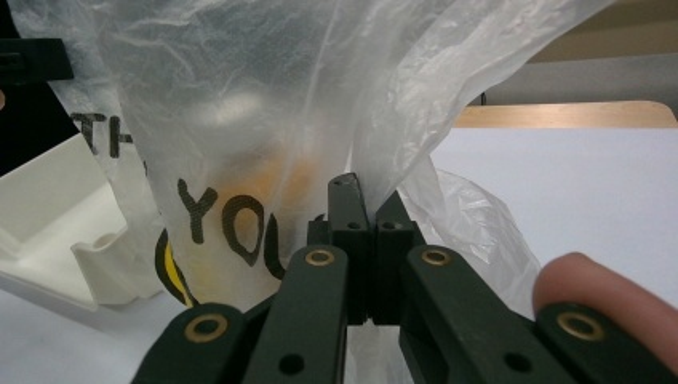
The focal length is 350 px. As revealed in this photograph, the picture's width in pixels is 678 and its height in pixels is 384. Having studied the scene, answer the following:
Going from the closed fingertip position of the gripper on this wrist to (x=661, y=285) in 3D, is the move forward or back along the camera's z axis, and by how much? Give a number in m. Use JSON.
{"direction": "forward", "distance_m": 0.100}

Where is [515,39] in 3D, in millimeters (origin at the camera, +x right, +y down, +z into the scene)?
(46, -39, 89)

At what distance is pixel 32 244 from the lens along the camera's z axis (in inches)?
16.83

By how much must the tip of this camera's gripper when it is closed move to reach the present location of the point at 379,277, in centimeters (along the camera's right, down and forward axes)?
(0.1, 1.4, -3.1)

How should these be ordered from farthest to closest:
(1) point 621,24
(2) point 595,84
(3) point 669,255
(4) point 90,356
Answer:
(2) point 595,84 → (1) point 621,24 → (4) point 90,356 → (3) point 669,255

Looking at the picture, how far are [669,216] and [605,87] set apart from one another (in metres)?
1.891

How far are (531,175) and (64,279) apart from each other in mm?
475

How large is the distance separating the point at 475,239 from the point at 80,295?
35.6 centimetres

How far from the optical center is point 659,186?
0.273 meters

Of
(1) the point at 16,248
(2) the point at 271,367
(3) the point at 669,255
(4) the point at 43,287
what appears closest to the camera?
(2) the point at 271,367

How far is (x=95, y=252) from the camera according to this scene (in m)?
0.245

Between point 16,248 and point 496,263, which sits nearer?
point 496,263

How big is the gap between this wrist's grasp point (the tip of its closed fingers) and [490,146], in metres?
0.306

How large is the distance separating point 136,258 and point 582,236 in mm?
337

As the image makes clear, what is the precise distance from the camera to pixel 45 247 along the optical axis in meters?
0.423

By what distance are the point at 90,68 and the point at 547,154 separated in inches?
14.75

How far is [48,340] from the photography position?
291 mm

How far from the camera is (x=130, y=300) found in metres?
0.292

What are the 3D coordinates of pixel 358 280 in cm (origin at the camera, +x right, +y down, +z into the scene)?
(0.5, 2.1, 8.3)

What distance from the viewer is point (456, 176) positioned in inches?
13.19

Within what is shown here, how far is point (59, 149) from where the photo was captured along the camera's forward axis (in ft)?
1.510

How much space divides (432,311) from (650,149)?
1.193 feet

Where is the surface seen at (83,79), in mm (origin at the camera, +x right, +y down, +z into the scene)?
(-150, -66, 203)

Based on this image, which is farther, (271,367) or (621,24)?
(621,24)

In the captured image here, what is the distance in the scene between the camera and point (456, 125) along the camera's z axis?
44.5 centimetres

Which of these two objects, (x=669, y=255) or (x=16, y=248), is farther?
(x=16, y=248)

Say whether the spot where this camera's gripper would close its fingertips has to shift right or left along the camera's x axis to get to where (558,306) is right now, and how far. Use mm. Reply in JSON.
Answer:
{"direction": "right", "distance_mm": 29}
